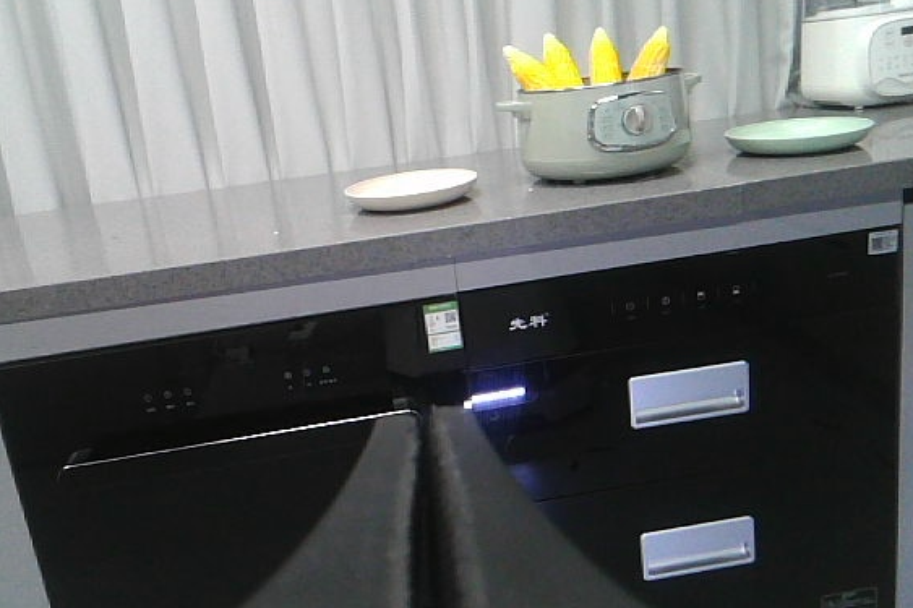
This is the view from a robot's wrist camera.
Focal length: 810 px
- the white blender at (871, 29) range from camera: 142.7 centimeters
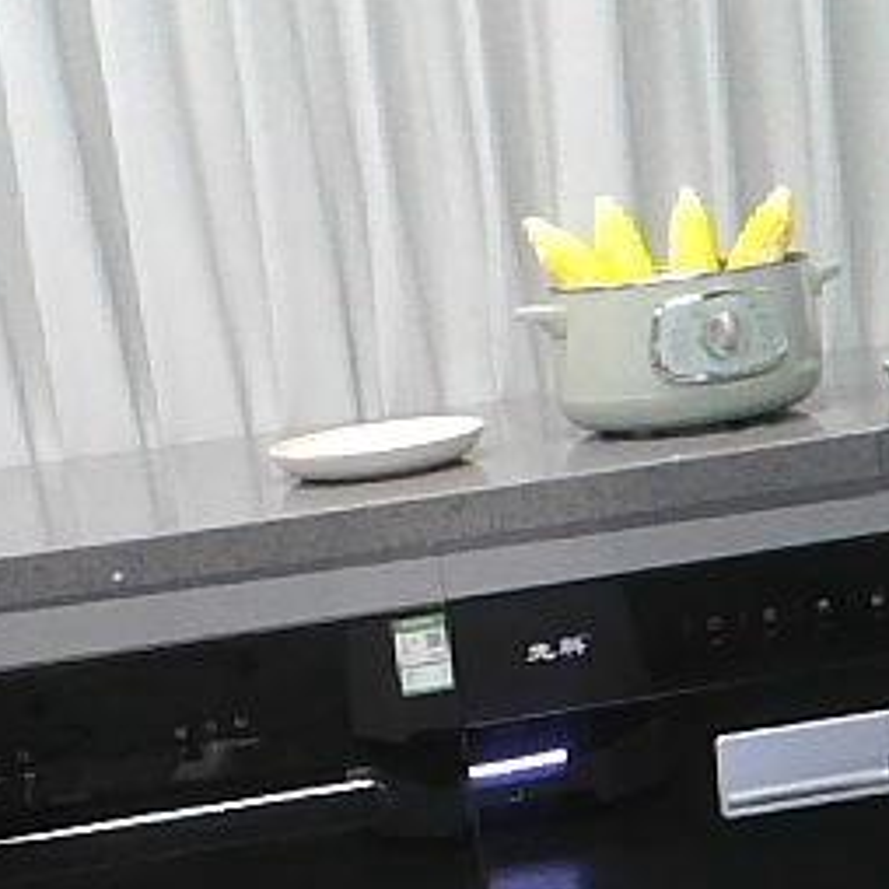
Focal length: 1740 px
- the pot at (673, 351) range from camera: 148.9 centimeters
